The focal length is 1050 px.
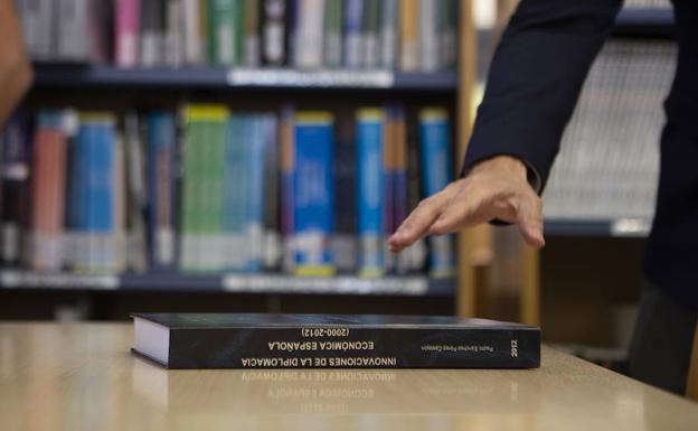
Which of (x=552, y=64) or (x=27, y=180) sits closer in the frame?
(x=552, y=64)

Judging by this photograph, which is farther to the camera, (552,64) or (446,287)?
(446,287)

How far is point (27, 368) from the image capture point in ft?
2.38

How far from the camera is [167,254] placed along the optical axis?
6.86 ft

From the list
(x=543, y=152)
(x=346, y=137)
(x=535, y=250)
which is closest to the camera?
(x=543, y=152)

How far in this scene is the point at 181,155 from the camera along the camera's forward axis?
2.14 m

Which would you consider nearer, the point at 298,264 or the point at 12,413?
the point at 12,413

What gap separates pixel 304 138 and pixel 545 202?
501mm

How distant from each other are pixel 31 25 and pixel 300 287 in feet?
2.40

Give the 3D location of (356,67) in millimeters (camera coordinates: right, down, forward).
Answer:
(14, -292, 2082)

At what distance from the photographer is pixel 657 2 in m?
2.00

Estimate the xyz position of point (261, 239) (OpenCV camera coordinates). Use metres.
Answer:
(-0.17, 0.05, 2.09)

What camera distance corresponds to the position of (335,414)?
53 centimetres

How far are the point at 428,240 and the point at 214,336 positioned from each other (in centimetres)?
143

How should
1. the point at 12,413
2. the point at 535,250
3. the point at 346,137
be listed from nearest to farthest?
the point at 12,413
the point at 535,250
the point at 346,137

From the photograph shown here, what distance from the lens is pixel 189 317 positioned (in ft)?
2.62

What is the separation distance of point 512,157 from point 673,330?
276 mm

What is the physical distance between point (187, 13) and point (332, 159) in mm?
411

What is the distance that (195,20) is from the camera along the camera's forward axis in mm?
2102

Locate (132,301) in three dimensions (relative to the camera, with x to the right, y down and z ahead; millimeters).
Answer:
(-491, 196, 2389)

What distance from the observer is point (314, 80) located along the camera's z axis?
2.05 m

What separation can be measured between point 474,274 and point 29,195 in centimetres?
93

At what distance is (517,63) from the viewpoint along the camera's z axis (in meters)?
1.16
